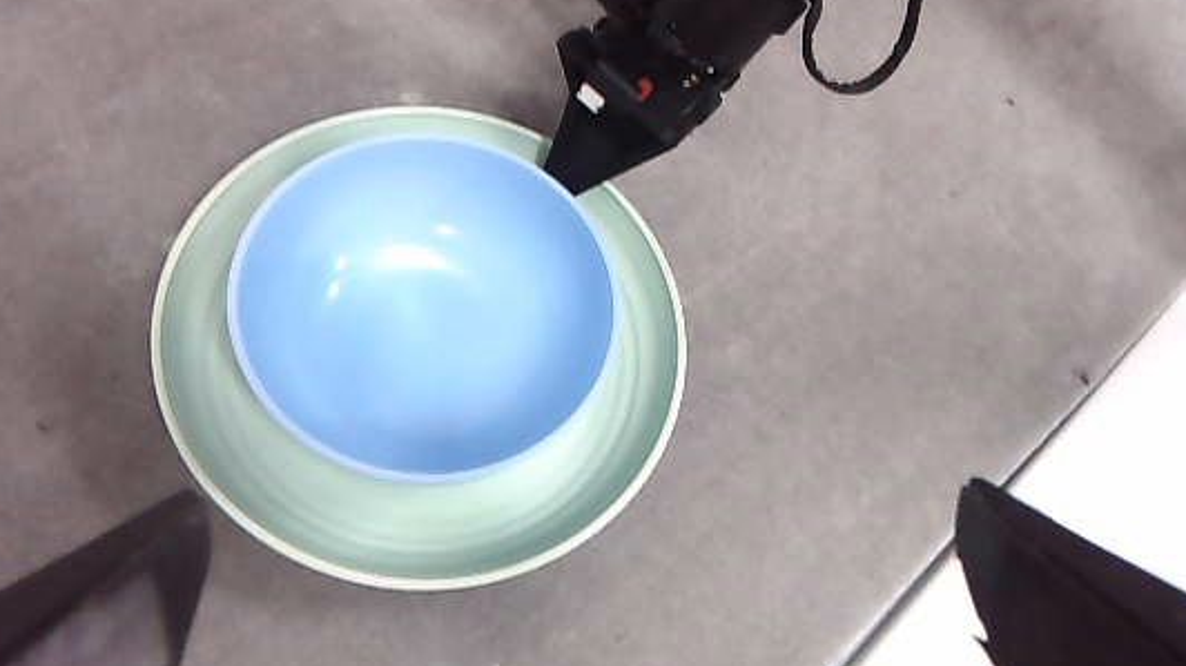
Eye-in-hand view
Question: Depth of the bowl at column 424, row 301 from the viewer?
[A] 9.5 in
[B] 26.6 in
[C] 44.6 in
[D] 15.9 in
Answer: [D] 15.9 in

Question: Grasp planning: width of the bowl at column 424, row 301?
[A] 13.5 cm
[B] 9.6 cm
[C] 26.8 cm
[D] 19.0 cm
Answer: [A] 13.5 cm

